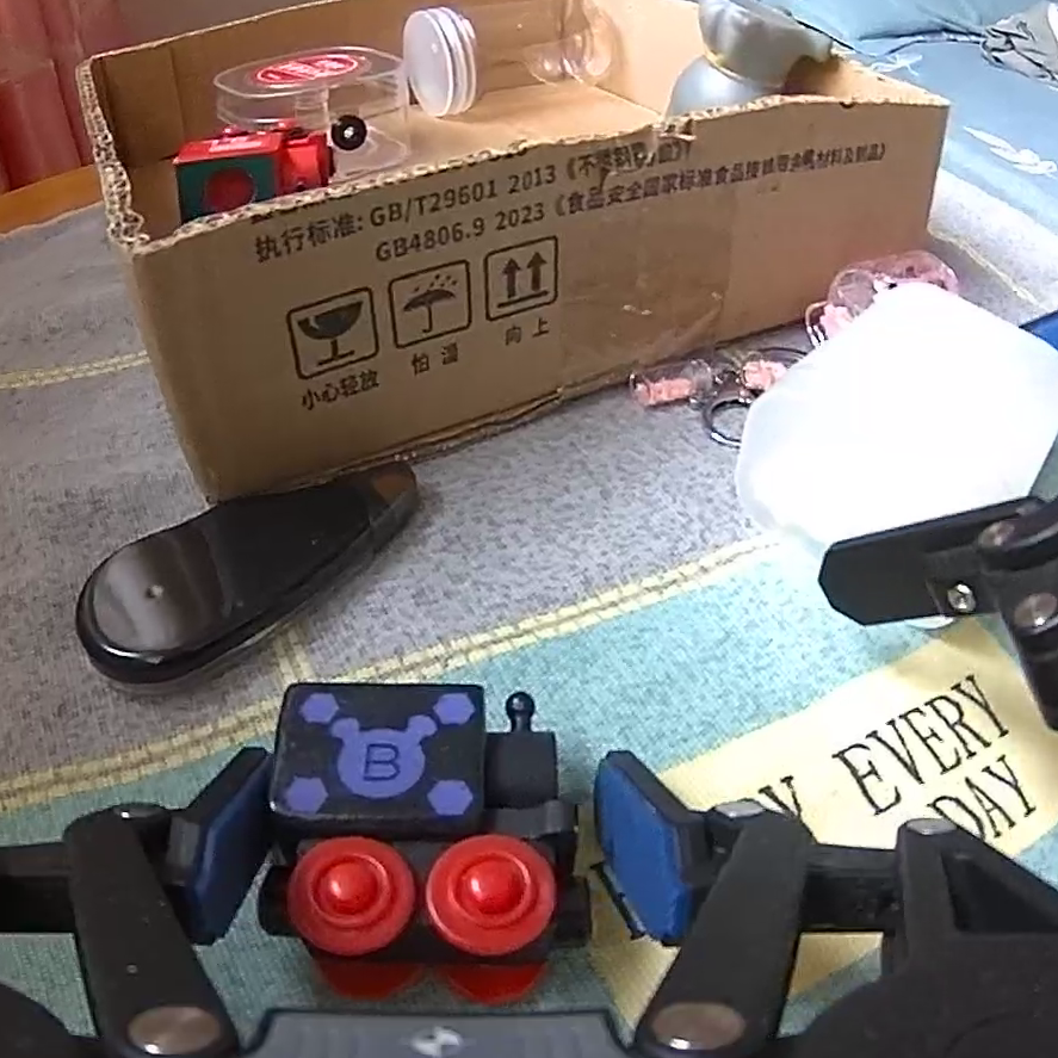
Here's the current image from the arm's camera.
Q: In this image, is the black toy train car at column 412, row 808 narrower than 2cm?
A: No.
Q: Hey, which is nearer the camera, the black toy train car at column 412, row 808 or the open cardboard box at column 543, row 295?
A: black toy train car
